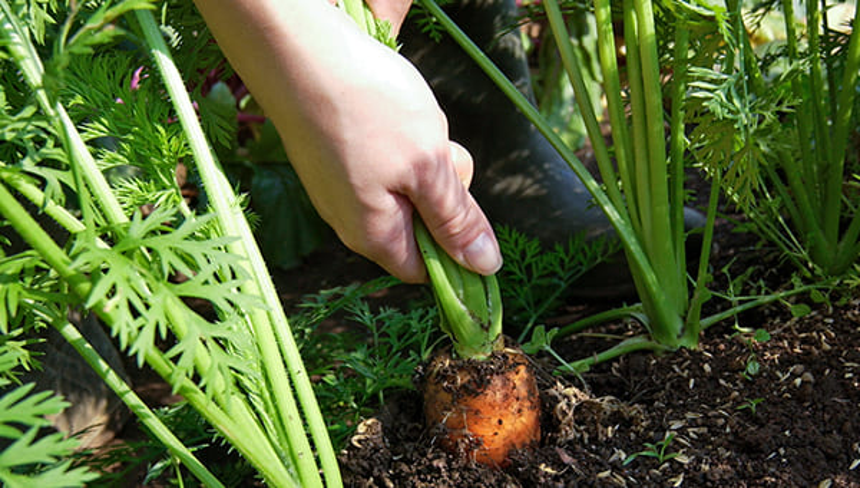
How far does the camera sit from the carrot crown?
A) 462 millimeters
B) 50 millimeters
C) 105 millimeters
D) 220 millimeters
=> A
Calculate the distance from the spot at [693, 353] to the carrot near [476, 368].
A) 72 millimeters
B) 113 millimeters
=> B
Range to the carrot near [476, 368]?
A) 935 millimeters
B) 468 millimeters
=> B
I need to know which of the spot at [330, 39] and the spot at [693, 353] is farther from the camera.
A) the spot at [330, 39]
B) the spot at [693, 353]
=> B
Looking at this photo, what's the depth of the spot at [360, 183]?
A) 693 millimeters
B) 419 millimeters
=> B
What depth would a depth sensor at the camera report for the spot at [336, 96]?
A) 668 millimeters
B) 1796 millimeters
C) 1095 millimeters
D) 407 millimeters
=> D
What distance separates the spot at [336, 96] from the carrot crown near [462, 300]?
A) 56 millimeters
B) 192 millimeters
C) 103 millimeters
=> C
